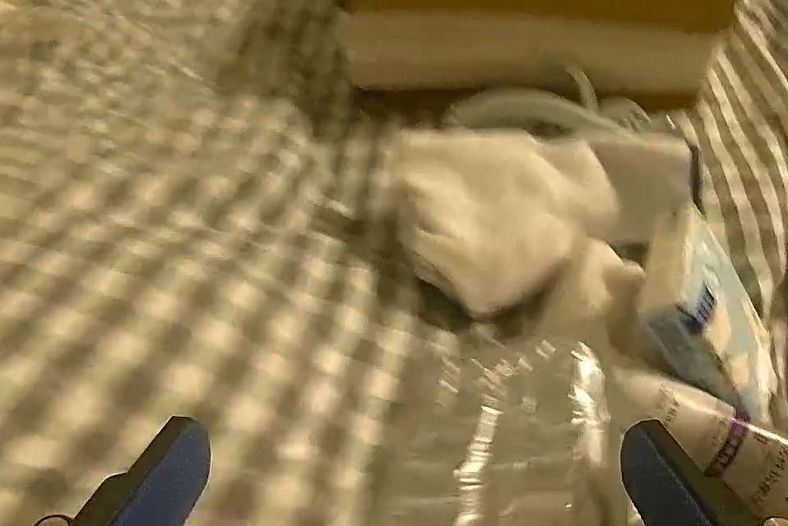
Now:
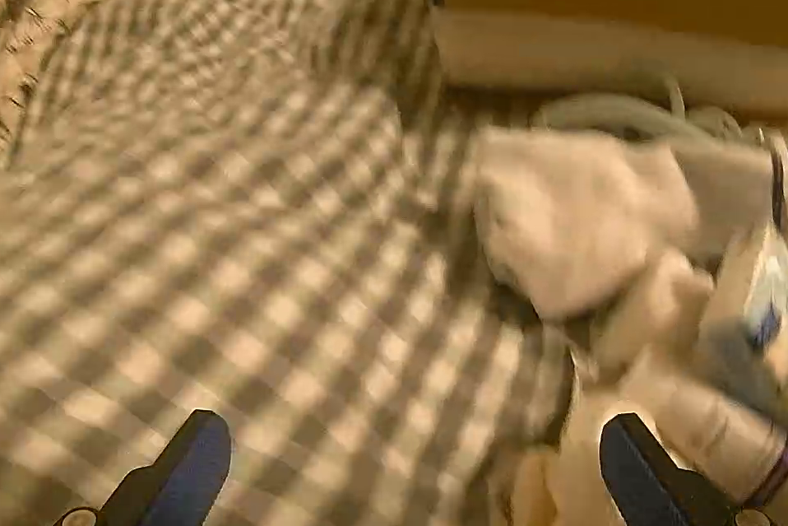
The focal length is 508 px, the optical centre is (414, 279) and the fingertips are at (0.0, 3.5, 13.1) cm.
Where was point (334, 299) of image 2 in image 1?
[266, 317]
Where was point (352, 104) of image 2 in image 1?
[260, 117]
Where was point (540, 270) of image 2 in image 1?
[471, 270]
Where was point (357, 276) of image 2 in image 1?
[285, 291]
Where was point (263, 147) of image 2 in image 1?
[176, 168]
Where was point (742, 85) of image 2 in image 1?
[648, 72]
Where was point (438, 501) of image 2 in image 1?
[397, 508]
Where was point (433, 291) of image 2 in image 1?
[362, 301]
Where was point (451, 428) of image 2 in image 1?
[397, 435]
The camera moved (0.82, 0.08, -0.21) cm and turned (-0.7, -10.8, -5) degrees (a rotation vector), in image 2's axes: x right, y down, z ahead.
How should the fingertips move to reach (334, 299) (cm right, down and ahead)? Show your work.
In image 1: (266, 317)
Lens distortion: too large to triangulate
Depth ≈ 16.5 cm
Right of the camera = (x − centre x) × depth / focal length = (334 − 414) × 16.5 / 508 = -2.6 cm
Down from the camera = (y − centre y) × depth / focal length = (299 − 279) × 16.5 / 508 = 0.6 cm
From the fingertips = (right, down, depth) − fingertips = (-2.6, 0.6, 16.5) − (0.0, 3.5, 13.1) = (-2.6, -2.9, 3.4) cm
Is that point where the fingertips would close? no
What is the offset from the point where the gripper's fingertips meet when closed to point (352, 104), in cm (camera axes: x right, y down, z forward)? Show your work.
In image 1: (260, 117)
Lens distortion: too large to triangulate
Depth ≈ 25.1 cm
Right of the camera ≈ -3.2 cm
Down from the camera ≈ -9.1 cm
From the fingertips = (right, down, depth) − fingertips = (-3.2, -9.1, 25.1) − (0.0, 3.5, 13.1) = (-3.2, -12.6, 12.0) cm
Is that point where the fingertips would close? no
